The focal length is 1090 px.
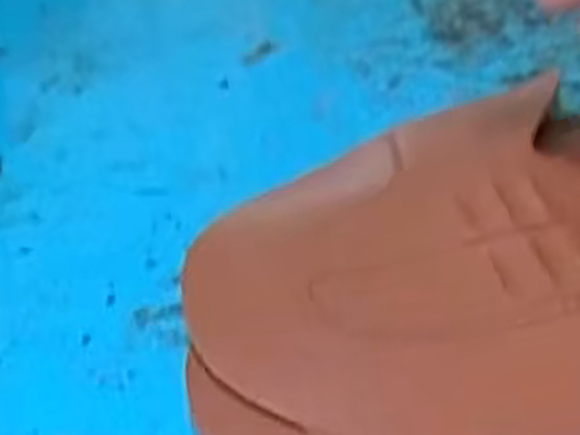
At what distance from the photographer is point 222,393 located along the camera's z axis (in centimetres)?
29.8

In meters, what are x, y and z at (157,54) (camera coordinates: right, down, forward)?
(-0.054, -0.067, 0.456)

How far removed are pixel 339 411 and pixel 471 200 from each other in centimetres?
8.7

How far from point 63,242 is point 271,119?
0.093m

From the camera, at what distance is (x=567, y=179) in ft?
1.149

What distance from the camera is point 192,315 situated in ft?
1.052

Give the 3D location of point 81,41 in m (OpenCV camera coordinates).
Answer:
(-0.087, -0.074, 0.471)

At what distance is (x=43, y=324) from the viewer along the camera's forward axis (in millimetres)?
334

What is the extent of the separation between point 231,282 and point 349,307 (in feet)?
0.125

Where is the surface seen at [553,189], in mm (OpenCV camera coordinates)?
(84, -9, 344)

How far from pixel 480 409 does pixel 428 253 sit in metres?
0.062

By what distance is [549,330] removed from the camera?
0.961 feet

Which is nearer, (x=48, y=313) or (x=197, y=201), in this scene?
(x=48, y=313)

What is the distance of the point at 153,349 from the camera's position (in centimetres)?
32.4

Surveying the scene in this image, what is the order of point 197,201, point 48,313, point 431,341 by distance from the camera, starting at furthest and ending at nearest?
point 197,201, point 48,313, point 431,341

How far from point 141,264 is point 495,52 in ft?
0.583

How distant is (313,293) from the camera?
0.317m

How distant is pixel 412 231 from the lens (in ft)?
1.092

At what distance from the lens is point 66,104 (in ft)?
1.415

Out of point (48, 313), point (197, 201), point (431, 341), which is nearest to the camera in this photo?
point (431, 341)

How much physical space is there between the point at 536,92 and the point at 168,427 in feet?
0.643
